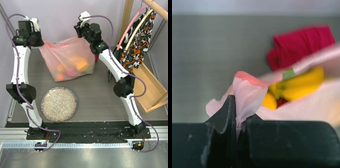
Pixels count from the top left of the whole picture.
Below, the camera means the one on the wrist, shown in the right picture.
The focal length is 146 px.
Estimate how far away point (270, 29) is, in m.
0.482
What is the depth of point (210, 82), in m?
0.444
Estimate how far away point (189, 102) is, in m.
0.431
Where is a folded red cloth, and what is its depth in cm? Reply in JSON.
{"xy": [301, 45], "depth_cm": 46.6}
